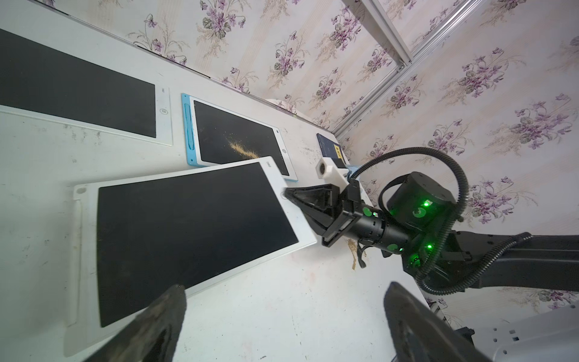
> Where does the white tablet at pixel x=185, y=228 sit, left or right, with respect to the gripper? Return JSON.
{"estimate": "left"}
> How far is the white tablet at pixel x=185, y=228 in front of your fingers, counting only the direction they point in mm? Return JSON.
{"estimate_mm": 137}
